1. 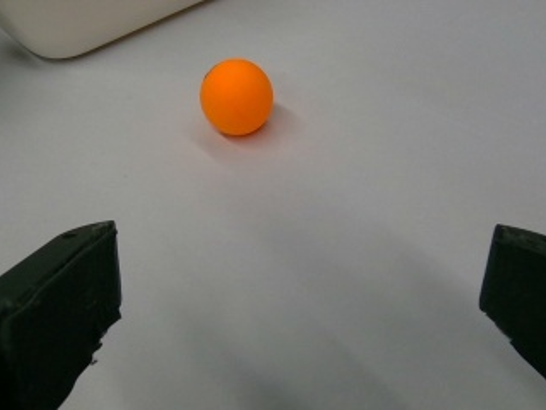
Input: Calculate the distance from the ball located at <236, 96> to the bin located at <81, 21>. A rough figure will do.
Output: 157 millimetres
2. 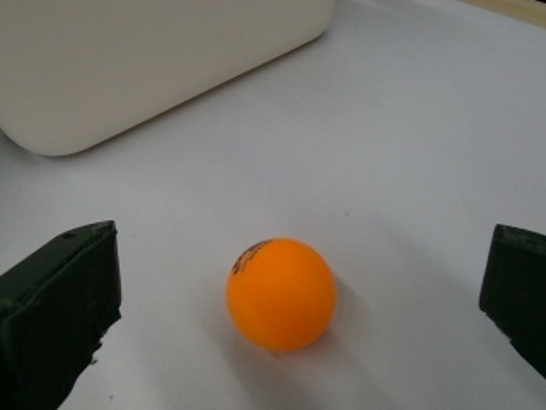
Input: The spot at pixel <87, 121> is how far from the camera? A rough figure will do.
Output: 203 millimetres
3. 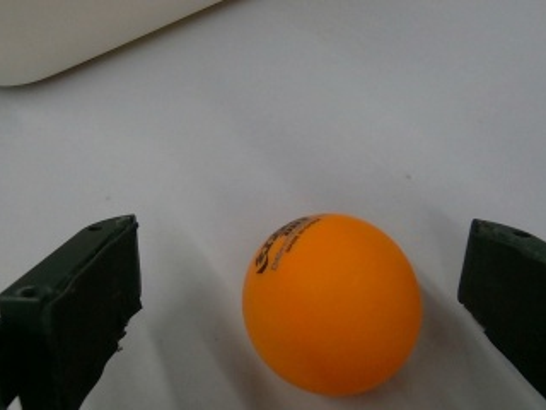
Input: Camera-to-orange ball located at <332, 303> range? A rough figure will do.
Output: 71 millimetres
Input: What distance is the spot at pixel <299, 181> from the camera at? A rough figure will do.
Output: 131 millimetres
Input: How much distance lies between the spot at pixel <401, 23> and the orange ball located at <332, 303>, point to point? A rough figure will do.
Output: 160 millimetres
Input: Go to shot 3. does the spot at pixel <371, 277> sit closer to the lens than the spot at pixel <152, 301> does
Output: yes
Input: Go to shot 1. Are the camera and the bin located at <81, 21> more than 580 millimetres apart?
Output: no
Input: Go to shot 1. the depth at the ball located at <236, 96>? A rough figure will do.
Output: 188 millimetres
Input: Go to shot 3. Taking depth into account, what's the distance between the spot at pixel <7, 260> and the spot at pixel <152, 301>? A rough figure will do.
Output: 53 millimetres
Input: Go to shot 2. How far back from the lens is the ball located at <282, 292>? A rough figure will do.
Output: 121 millimetres
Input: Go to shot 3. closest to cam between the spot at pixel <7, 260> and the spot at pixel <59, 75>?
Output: the spot at pixel <7, 260>
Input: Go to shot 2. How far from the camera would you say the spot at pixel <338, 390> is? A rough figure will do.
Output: 134 millimetres
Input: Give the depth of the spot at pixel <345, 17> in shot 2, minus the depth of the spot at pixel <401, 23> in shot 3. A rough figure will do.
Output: 131 millimetres
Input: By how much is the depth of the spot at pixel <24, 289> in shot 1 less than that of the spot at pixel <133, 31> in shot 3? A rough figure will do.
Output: 111 millimetres
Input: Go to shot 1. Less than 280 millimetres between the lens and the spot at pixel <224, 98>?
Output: yes
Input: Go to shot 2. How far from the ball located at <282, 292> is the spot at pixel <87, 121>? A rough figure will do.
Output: 153 millimetres
